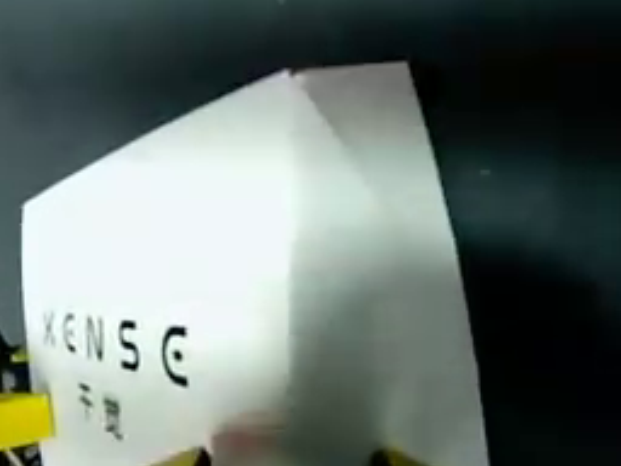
1. How much distance separates the camera from the surface at 134,428? Answer in m.
It's 0.132 metres away.
2. I'm trying to figure out if the surface at 333,149 or the surface at 403,27 is closer to the camera. Which?
Should be the surface at 333,149.
3. Where along the depth axis is the surface at 522,122, counting from the camera? Answer in m.
Maybe 0.112 metres.
4. What's the distance to the surface at 386,316 from the camera position? Answer in m.
Maybe 0.106 metres.
5. Need depth of the surface at 430,61 from the camera. Answer in m.
0.123 metres.
6. Need depth of the surface at 500,122 from the camera. Answer in m.
0.116 metres, roughly.
7. Please determine how far apart the surface at 403,27 and the surface at 333,149 are. Answer in m.
Close to 0.050 metres.
